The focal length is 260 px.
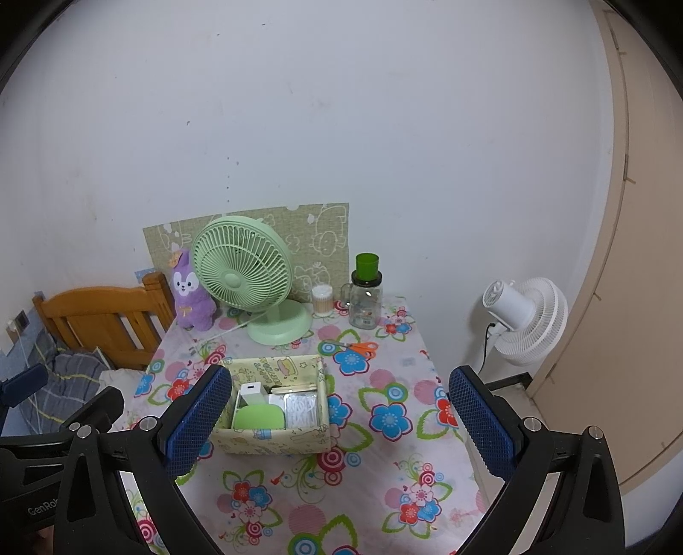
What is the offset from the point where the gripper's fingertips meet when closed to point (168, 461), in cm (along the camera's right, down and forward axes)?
(-5.3, 1.5, -7.5)

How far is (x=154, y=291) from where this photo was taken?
2.166 ft

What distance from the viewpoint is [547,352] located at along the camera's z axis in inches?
21.98

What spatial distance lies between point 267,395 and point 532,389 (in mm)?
1443

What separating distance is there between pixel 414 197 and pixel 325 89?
0.354 metres

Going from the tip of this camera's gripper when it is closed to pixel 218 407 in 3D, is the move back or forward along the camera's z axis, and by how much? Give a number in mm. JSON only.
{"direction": "back", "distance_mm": 37}

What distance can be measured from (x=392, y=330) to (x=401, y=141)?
18.72 inches

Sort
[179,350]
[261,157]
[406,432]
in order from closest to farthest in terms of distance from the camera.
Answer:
1. [406,432]
2. [261,157]
3. [179,350]

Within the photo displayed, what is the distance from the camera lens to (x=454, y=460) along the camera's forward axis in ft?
1.173

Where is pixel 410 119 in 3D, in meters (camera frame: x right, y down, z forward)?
(0.170, -0.418, 0.519)

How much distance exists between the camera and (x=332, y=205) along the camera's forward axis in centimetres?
63.4

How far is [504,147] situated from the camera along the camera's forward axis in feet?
1.814

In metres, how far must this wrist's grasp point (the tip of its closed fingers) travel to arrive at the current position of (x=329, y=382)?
0.427

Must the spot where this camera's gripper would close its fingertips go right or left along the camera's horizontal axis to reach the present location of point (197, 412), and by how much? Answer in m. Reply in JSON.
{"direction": "left", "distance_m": 0.052}

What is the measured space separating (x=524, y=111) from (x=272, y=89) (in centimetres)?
69.5

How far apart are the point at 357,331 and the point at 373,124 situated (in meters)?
0.511

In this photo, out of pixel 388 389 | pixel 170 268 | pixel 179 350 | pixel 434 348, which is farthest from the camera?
pixel 434 348

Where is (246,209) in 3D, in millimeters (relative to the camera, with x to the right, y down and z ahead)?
(-237, -210, 615)

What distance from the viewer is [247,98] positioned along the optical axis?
0.458 m

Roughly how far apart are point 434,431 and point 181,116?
2.925 feet

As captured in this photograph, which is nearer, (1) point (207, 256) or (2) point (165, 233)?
(1) point (207, 256)

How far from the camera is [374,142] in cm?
55.1

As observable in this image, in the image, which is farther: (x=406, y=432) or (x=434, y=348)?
(x=434, y=348)

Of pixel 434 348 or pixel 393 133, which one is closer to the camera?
pixel 393 133

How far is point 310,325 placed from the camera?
2.237 feet

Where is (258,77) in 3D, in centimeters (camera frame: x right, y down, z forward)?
(-18.6, -49.4, 43.1)

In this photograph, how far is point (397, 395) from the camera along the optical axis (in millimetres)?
492
